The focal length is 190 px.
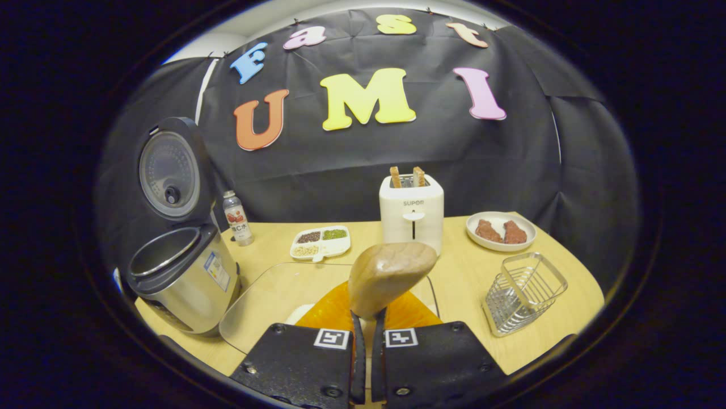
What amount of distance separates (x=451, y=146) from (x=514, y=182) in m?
0.331

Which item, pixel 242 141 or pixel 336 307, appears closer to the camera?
pixel 336 307

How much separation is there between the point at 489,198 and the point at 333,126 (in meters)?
0.698

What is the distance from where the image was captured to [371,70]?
1.793ft

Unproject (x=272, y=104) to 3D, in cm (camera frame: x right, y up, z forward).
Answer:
(-39.7, 50.8, 58.9)

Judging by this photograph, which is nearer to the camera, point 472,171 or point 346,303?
point 346,303

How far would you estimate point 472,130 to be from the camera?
0.537m

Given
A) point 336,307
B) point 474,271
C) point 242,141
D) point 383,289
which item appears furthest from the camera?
point 242,141

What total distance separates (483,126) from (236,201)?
35.89 inches

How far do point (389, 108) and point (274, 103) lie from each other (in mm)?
487

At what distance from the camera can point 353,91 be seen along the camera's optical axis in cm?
58.6

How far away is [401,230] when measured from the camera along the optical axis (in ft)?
1.090

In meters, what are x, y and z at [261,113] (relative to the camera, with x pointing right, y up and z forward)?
(-0.447, 0.464, 0.597)

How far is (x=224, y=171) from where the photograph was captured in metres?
0.640

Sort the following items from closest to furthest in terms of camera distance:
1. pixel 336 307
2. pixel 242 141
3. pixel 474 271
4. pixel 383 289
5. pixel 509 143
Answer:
pixel 383 289
pixel 336 307
pixel 474 271
pixel 509 143
pixel 242 141

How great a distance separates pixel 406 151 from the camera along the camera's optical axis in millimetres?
618

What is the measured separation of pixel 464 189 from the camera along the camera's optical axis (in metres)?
0.614

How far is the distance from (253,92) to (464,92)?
911 mm

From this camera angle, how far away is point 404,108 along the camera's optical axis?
57.5 cm

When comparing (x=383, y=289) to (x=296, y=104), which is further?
(x=296, y=104)

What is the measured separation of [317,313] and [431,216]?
278 mm

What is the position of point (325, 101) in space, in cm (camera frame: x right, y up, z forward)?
(-16.0, 49.0, 60.8)

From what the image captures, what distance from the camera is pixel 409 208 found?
316 mm
